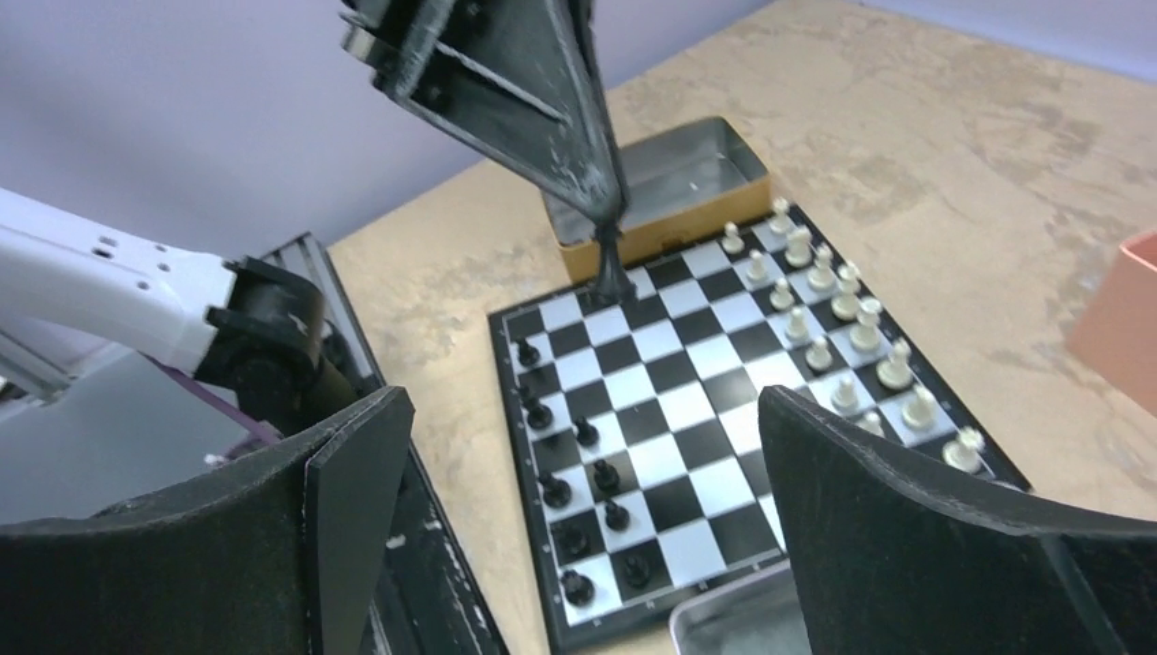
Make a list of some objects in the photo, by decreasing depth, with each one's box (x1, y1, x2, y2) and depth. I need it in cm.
- gray tray: [543, 116, 768, 246]; 58.1 cm
- white chess piece: [720, 222, 745, 255]; 48.5 cm
- white chess piece: [746, 250, 768, 282]; 45.9 cm
- white chess piece: [785, 227, 812, 269]; 45.6 cm
- white chess piece: [808, 243, 838, 292]; 43.8 cm
- white chess piece: [770, 277, 794, 311]; 43.5 cm
- white chess piece: [831, 262, 861, 321]; 41.7 cm
- white chess piece: [786, 307, 809, 343]; 41.7 cm
- white chess piece: [850, 296, 883, 352]; 39.8 cm
- white chess piece: [805, 334, 834, 371]; 39.6 cm
- chessboard: [488, 199, 1029, 652]; 38.4 cm
- white chess piece: [876, 338, 913, 390]; 37.7 cm
- white chess piece: [902, 385, 936, 430]; 35.5 cm
- gray tray: [670, 561, 812, 655]; 32.7 cm

